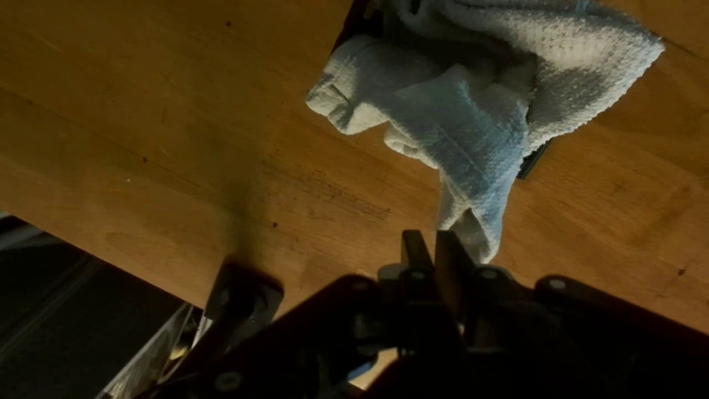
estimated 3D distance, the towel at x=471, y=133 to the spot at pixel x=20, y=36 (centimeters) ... 46.7
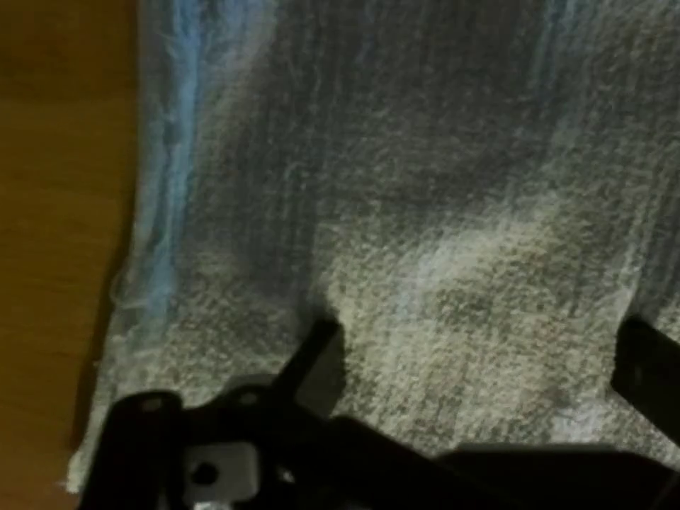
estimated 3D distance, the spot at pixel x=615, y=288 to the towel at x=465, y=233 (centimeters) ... 4.5
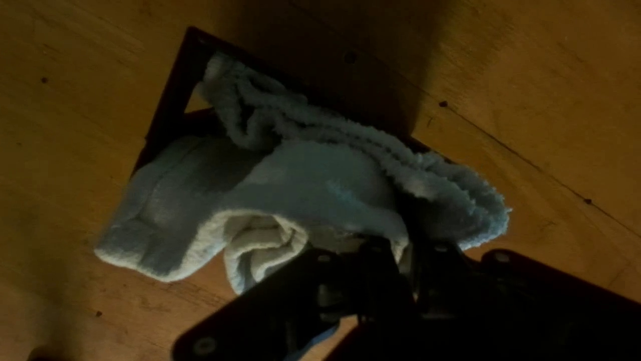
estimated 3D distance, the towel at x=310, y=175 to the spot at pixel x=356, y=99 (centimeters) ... 14.7
